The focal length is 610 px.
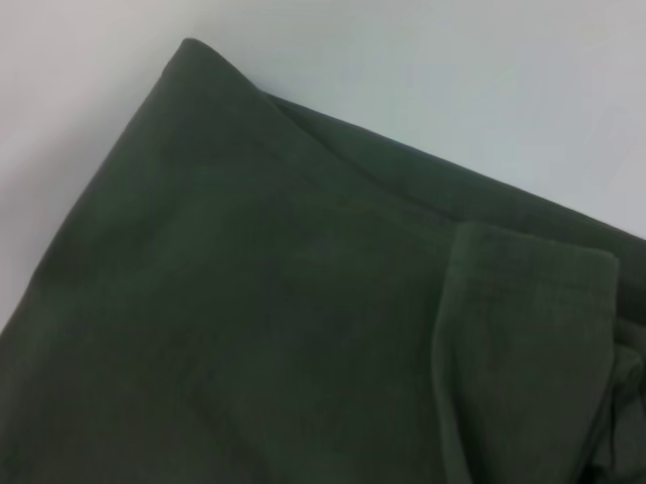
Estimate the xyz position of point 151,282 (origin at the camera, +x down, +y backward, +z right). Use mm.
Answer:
(16, -254, -73)

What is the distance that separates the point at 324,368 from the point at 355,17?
16.0 centimetres

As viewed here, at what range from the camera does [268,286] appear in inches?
9.88

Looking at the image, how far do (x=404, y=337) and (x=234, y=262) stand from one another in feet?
0.250

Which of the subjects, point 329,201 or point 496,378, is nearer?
point 496,378

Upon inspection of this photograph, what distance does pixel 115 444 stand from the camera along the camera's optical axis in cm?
23.9

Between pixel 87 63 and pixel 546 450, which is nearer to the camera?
pixel 546 450

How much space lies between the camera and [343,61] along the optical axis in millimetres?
277

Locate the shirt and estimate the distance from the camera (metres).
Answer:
[253, 304], 0.249 metres

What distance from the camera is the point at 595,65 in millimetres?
264

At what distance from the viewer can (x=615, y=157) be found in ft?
0.827

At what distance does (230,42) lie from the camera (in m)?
0.285

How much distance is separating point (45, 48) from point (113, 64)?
37 millimetres

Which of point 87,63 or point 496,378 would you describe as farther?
point 87,63

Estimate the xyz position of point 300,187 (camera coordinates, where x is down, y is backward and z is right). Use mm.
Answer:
(-24, -264, -12)

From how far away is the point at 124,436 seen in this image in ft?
0.786

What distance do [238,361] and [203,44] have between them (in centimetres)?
14.7

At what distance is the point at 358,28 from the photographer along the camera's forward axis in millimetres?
281
